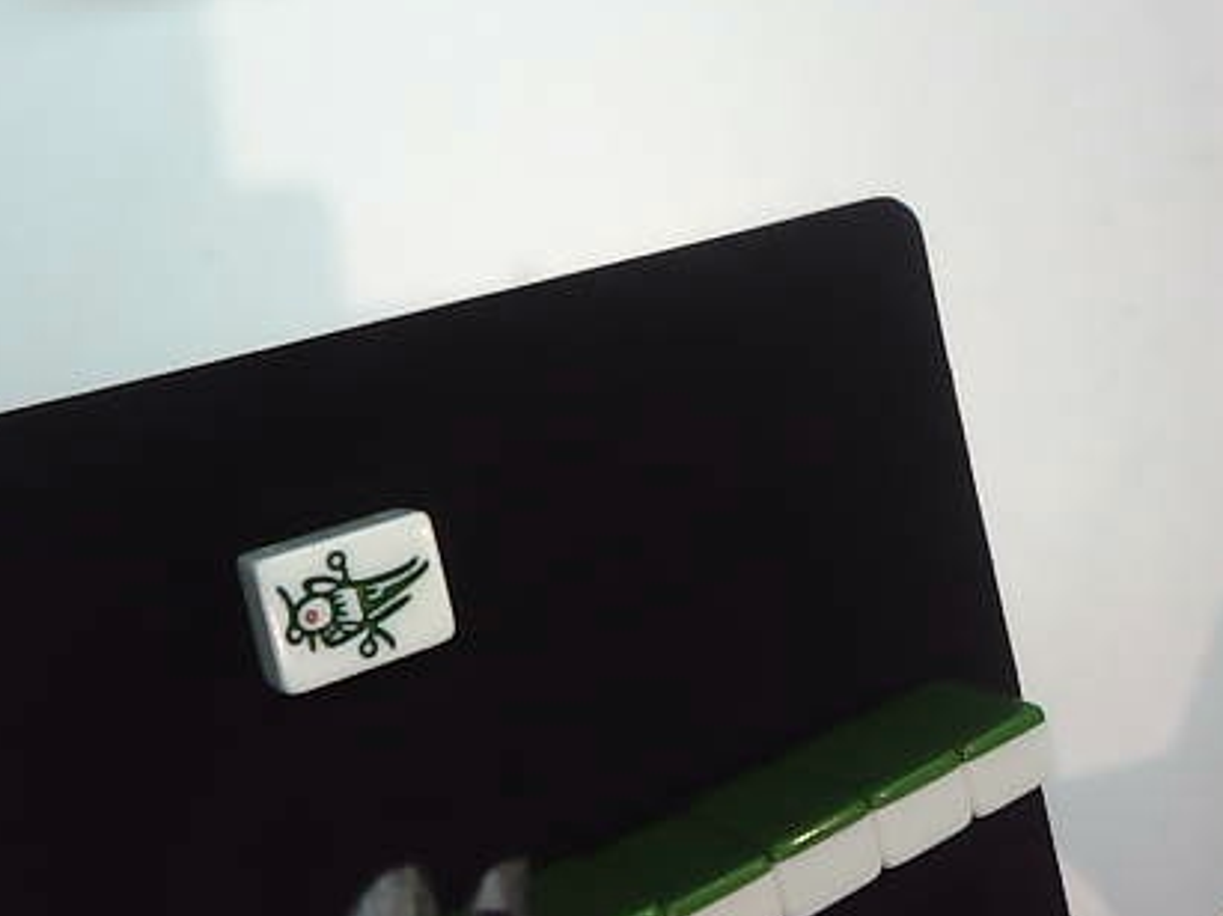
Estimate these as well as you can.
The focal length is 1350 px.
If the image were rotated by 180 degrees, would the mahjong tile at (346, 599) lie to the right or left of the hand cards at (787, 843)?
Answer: right
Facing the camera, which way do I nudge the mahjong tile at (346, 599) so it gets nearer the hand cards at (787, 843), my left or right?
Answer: left
